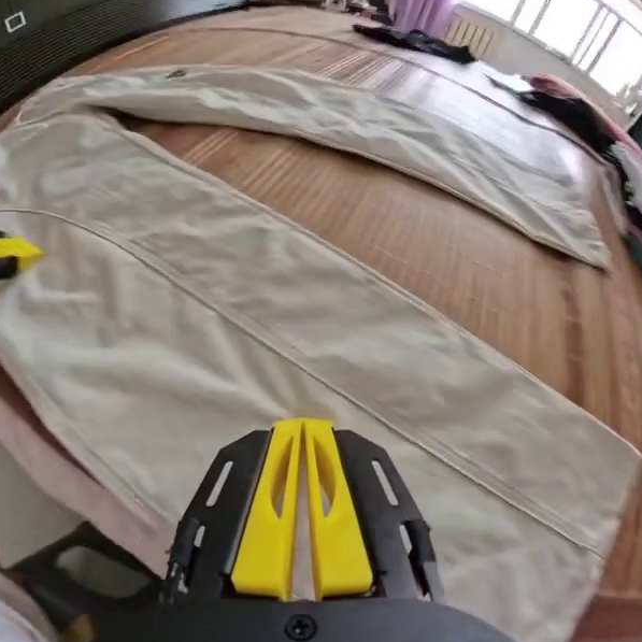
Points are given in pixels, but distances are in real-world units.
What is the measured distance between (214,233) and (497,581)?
35.7 cm

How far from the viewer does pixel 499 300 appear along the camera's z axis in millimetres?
268

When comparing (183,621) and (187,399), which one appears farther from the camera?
(187,399)

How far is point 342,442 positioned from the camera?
3.73 inches

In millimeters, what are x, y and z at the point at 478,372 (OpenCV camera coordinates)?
(127, 37, 223)

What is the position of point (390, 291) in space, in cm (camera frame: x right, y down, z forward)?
(5.8, -2.5, 25.0)

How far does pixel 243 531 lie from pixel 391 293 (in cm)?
21.8

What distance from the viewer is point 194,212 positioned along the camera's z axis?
0.854ft

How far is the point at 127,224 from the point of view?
244 millimetres

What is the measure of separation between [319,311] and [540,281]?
0.855 feet

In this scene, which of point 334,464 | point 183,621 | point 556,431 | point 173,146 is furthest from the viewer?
point 173,146

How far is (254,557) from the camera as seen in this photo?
5.2cm

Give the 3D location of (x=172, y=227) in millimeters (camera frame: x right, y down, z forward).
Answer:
(-129, -88, 248)

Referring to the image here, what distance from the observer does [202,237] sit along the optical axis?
0.812ft

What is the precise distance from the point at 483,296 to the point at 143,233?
314 millimetres

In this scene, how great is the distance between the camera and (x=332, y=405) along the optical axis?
194 mm

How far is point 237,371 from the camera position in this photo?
0.195m

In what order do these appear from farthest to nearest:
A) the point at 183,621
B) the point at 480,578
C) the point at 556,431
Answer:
the point at 556,431 → the point at 480,578 → the point at 183,621

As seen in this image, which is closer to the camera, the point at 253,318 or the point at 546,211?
the point at 253,318

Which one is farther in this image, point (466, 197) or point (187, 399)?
point (466, 197)

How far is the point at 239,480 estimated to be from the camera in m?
0.076

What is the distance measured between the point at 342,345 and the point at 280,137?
0.283 m

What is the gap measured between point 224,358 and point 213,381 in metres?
0.017
